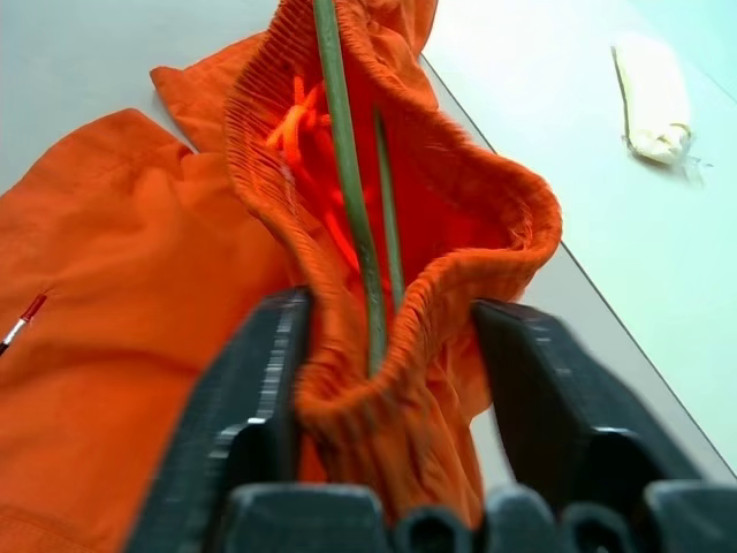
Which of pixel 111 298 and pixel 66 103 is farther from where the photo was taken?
pixel 66 103

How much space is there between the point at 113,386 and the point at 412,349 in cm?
15.2

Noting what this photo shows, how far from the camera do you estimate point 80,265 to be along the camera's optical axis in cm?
19.3

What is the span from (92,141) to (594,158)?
38.9 cm

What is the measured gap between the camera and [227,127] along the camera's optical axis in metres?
0.129

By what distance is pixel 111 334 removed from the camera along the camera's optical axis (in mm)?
186

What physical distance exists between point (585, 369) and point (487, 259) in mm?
34

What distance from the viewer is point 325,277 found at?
9.5 cm

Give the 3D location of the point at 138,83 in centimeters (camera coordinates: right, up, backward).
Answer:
(-14.7, 12.6, -29.6)

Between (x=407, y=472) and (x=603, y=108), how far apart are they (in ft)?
1.575

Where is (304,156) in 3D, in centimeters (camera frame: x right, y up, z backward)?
(-1.7, 3.5, -13.4)

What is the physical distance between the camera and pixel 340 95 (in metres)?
0.117

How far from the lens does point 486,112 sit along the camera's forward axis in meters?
0.394

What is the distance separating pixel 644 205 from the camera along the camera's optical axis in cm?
39.2

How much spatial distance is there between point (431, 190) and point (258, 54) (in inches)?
2.56

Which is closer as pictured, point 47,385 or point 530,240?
point 530,240

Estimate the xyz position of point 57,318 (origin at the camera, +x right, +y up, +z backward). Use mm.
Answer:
(-123, -18, -181)

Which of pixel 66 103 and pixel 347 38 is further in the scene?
pixel 66 103

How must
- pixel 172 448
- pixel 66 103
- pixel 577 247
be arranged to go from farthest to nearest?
pixel 577 247 → pixel 66 103 → pixel 172 448

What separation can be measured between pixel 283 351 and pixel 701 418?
334 millimetres

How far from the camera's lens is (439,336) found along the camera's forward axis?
0.317 feet

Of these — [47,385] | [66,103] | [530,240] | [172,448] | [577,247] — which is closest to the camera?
[172,448]

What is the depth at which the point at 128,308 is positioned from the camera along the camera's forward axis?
19.2 centimetres
